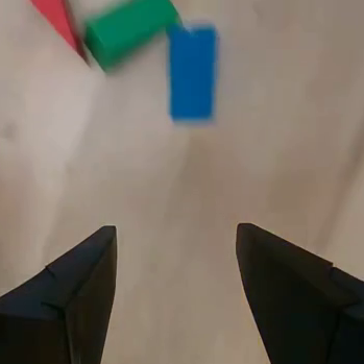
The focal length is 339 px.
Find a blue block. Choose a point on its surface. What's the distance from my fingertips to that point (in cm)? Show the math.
Where the fingertips would meet: at (175, 245), depth ≈ 11.0 cm
Blue block: at (192, 71), depth ≈ 22.3 cm
Forward = object depth - fingertip depth = 22.3 - 11.0 = 11.3 cm
Right of the fingertips ≈ 2.2 cm
Down from the fingertips ≈ -9.6 cm
Total distance = √(forward² + right² + down²) = √(11.3² + 2.2² + (-9.6)²) = 15.0 cm
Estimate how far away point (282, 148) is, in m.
0.237
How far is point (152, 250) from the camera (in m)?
0.252
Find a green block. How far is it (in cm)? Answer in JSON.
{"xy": [131, 26], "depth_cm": 21.9}
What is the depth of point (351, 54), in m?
0.227
